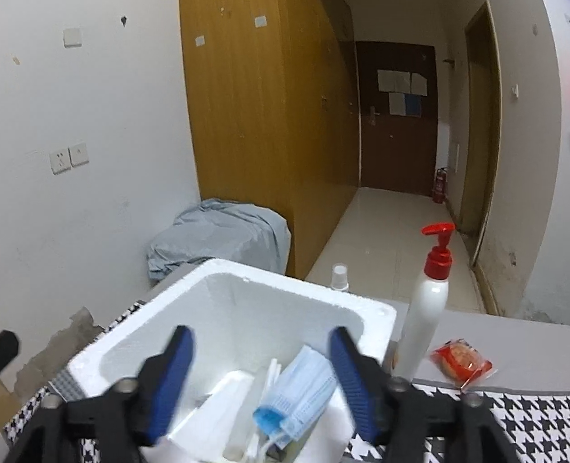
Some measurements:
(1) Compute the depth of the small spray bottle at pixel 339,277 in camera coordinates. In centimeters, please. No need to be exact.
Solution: Somewhere near 30 centimeters.
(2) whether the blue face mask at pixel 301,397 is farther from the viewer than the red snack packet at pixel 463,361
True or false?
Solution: False.
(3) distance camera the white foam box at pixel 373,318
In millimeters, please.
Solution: About 181 millimeters.
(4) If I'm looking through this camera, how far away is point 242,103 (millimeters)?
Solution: Point 242,103 sits about 1269 millimeters away.
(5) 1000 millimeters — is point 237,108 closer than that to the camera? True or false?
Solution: False.
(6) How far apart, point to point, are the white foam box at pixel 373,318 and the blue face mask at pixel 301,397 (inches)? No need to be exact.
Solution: Roughly 3 inches.
